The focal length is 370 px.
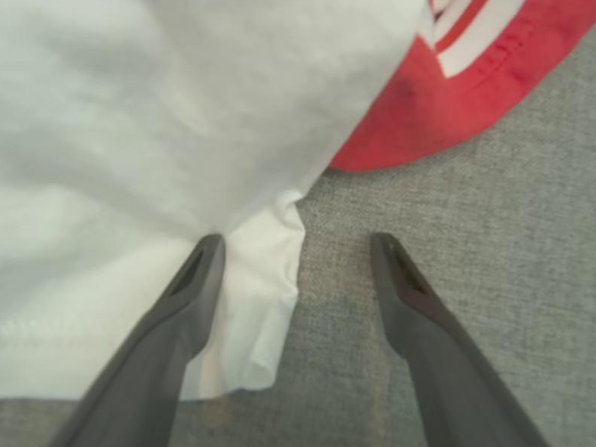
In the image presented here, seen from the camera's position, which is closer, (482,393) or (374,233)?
(482,393)

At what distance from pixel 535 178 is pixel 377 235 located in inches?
1.85

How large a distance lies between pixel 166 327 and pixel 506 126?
9.8 cm

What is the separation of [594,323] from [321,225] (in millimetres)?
75

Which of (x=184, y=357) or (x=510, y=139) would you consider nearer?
(x=184, y=357)

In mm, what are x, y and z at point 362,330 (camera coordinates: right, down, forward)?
(15, 25, 89)

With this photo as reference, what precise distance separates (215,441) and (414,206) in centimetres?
7.2

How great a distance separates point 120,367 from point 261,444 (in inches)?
1.60

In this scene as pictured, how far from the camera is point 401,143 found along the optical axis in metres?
0.08

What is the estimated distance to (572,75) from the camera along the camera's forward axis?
4.23 inches

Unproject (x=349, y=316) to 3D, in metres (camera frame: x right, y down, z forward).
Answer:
(0.012, 0.022, 0.089)

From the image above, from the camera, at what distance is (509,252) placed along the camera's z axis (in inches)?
3.80

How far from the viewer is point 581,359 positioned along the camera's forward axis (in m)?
0.10

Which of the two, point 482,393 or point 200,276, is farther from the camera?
point 200,276

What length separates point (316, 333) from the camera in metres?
0.09

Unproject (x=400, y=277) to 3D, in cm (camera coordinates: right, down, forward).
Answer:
(2.3, 1.2, 8.4)

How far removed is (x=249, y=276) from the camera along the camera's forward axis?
89 millimetres

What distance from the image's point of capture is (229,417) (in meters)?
0.08

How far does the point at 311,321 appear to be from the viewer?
0.09 metres

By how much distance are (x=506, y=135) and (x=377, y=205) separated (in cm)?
4.2

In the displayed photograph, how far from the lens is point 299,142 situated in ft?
0.24
